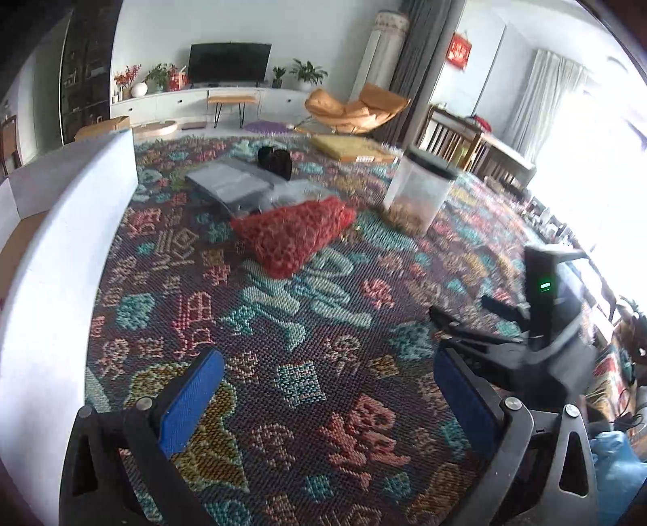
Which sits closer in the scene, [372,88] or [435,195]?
[435,195]

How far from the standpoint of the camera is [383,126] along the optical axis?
92.91 inches

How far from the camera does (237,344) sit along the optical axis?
0.620 feet

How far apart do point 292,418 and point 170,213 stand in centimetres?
28.2

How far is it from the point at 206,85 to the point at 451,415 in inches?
119.73

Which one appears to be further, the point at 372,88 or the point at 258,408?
the point at 372,88

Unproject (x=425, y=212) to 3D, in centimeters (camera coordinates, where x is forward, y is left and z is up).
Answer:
(32.3, -13.8, 9.2)

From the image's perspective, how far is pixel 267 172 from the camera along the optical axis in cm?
31.8

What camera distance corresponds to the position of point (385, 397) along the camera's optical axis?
7.32 inches

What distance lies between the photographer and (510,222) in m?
0.58

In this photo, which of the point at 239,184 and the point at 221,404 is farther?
the point at 239,184

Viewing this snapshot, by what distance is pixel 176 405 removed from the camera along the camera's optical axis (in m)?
0.06

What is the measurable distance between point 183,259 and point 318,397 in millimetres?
189

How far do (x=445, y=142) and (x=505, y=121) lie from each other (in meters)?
1.50

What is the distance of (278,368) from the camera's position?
0.18 m

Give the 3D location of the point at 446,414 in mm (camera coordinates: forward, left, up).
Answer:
(183, -108, -123)

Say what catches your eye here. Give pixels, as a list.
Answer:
- white box (60, 250)
- red mesh pouch (293, 235)

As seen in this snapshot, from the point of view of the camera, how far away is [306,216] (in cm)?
25.2
